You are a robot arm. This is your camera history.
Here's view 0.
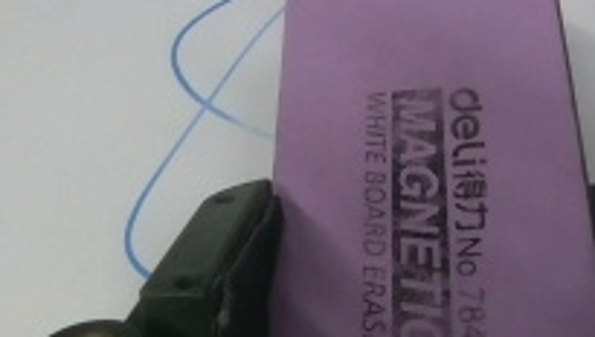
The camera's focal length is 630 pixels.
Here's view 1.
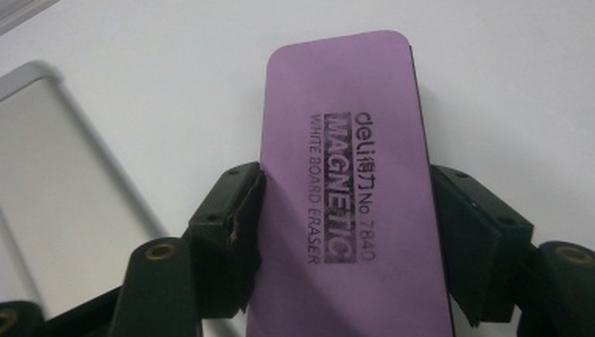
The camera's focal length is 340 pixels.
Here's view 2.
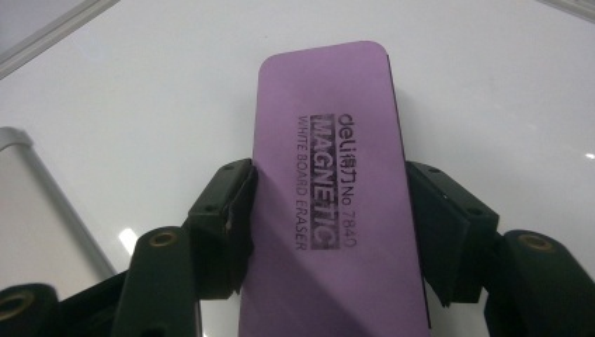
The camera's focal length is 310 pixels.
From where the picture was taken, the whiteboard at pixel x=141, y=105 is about 161 mm away.
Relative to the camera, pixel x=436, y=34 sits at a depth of 157 mm.
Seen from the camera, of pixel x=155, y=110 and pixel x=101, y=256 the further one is pixel x=155, y=110.
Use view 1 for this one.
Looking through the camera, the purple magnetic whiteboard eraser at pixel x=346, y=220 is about 82 mm away.
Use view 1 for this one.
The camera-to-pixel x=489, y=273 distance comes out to 66 mm.
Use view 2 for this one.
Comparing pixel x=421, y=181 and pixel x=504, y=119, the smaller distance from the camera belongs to pixel x=421, y=181.
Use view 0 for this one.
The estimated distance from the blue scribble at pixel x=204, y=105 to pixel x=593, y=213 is 100 mm.
